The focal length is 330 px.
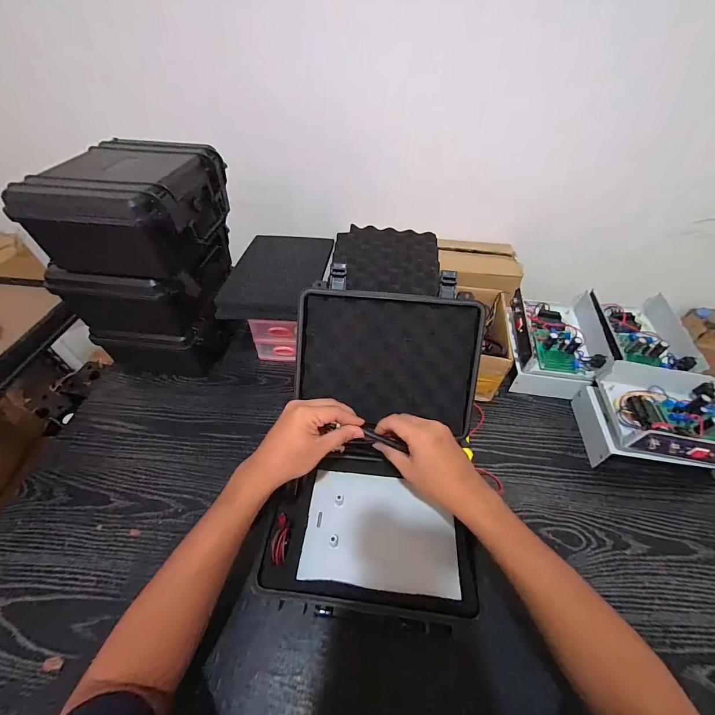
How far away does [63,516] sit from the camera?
52.1cm

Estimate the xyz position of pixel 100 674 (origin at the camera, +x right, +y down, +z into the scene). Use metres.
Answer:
(-0.237, 0.292, 0.300)

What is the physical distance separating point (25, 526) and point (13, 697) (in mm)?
214

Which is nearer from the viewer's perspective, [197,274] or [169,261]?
[169,261]

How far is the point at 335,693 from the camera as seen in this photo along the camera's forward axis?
1.298 feet

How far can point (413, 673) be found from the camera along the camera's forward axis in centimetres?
39.3

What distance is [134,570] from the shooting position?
1.557 ft

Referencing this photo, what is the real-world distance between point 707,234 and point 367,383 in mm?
1374

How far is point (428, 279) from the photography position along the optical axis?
0.615 m

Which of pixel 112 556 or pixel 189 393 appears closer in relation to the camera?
pixel 112 556

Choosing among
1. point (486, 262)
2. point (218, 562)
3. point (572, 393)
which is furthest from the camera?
point (486, 262)

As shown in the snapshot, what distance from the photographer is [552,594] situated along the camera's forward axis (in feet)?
1.047

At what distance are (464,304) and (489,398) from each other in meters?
0.263

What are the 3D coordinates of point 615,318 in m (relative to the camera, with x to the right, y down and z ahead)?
(0.568, -0.086, 0.718)

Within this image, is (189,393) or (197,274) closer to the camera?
(197,274)

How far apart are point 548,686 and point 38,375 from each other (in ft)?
4.118

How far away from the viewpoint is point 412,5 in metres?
0.925

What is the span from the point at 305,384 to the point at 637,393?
0.600 metres

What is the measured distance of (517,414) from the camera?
2.140 feet

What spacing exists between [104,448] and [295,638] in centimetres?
45.1

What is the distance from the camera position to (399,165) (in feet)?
4.007

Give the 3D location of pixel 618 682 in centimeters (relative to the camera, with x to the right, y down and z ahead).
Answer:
(22.5, 28.0, 28.1)

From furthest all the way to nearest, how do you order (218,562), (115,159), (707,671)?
(115,159) > (707,671) > (218,562)
